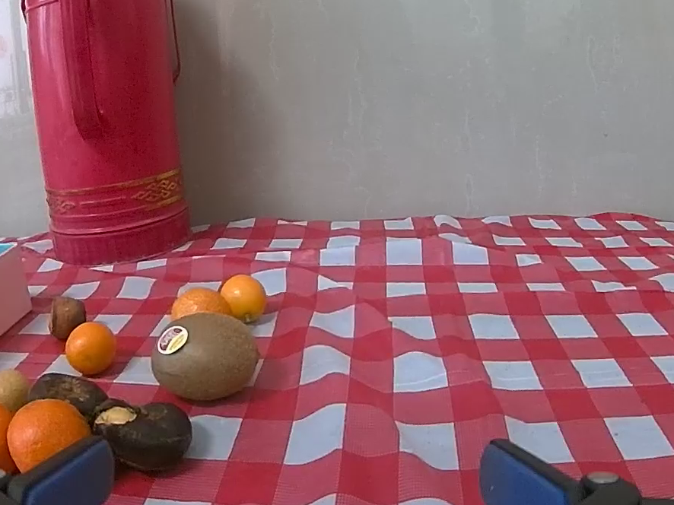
Query: Which way should the dark fruit @ (x=151, y=436) slide to get farther from the centre of the photo, right or left?
Result: left
Query: Filling the blank in 'the orange @ (x=45, y=426) is to the ___ of the round sticker @ (x=171, y=340)', which word makes it false, right or left?
Result: right
Query: If I poke the right side of the round sticker @ (x=171, y=340), as seen in the image, does it move closer to the orange @ (x=45, y=426)?
Result: yes
